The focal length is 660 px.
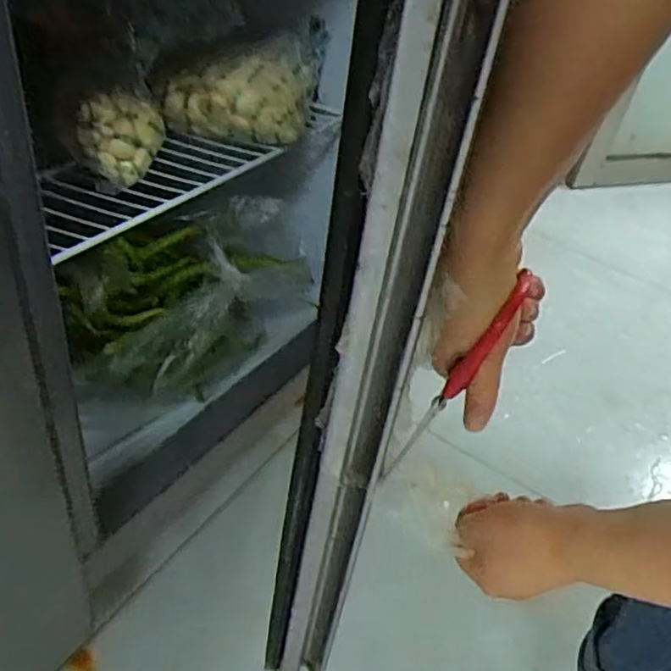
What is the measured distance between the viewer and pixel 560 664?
0.829 metres

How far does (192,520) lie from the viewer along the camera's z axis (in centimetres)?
91.5

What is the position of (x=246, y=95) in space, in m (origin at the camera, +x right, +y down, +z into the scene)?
(-0.098, -0.263, 0.720)

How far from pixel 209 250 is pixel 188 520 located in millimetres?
373

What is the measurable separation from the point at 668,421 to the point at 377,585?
705 millimetres

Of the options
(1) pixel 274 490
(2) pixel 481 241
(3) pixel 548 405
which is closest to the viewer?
(2) pixel 481 241

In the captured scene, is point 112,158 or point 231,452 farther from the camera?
point 231,452

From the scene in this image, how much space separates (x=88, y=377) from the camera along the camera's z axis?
768mm

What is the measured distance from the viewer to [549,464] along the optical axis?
112.7 cm

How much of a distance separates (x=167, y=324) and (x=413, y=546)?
448 mm

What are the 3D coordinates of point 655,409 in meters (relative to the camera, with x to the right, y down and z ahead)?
(0.615, 0.143, 1.267)

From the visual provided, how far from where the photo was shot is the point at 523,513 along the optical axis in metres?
0.384

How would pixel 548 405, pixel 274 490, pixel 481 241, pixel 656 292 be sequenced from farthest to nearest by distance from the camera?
1. pixel 656 292
2. pixel 548 405
3. pixel 274 490
4. pixel 481 241

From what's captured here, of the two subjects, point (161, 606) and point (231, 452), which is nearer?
point (161, 606)

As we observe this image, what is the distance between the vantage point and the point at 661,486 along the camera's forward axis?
109.5cm

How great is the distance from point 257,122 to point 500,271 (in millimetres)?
452

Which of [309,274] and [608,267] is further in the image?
[608,267]

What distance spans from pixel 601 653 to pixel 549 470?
1.579ft

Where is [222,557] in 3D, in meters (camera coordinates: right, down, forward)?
(-0.153, 0.300, 0.889)

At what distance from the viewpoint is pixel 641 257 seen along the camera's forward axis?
1.716 metres

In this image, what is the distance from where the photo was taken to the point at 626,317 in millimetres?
1482

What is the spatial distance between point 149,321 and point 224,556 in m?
0.341

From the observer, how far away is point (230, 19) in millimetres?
730
